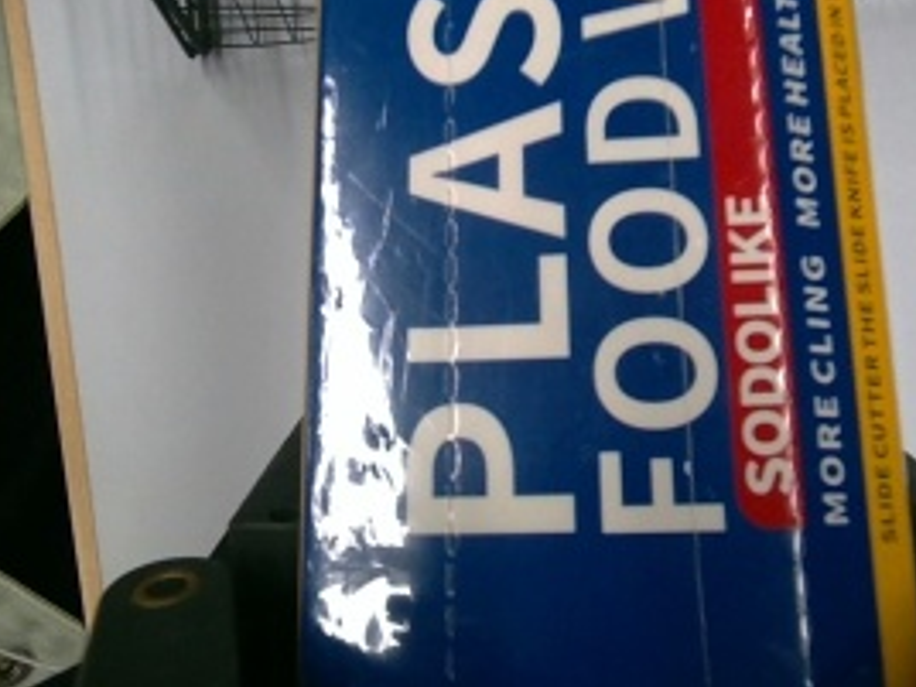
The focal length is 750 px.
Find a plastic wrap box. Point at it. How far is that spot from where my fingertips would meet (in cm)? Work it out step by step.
Where the fingertips would meet: at (563, 432), depth ≈ 11.2 cm
Plastic wrap box: at (599, 391), depth ≈ 7.1 cm
Forward = object depth − fingertip depth = 7.1 − 11.2 = -4.1 cm
Right of the fingertips ≈ 0.0 cm
Down from the fingertips ≈ -0.6 cm
Total distance = √(forward² + right² + down²) = √((-4.1)² + 0.0² + (-0.6)²) = 4.1 cm
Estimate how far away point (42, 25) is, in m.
0.25
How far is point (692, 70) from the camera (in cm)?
7.5
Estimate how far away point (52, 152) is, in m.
0.25
